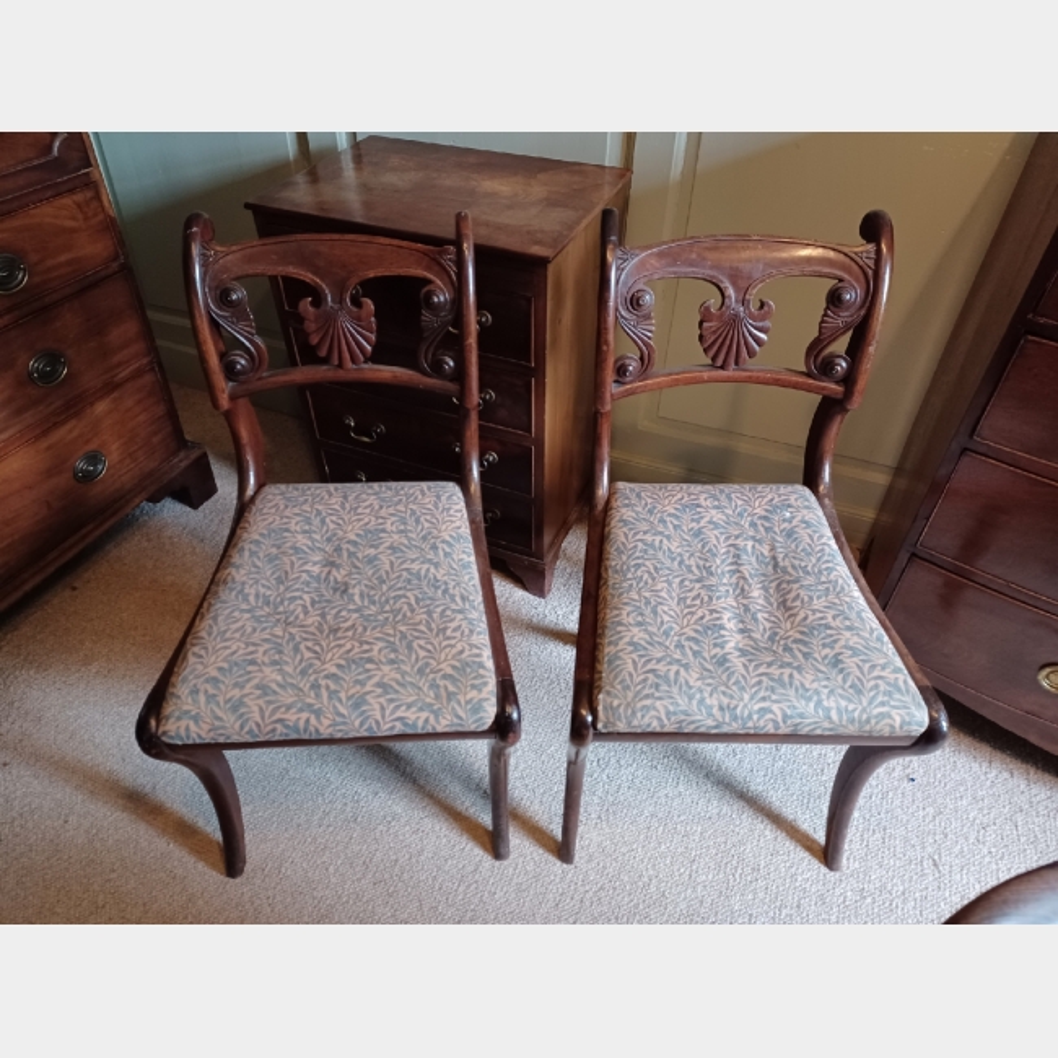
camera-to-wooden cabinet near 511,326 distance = 1.62 metres
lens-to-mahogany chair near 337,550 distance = 1.48 metres
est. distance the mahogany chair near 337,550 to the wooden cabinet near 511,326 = 0.43 metres
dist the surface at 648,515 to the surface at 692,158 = 0.63 metres
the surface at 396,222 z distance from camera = 1.60 metres
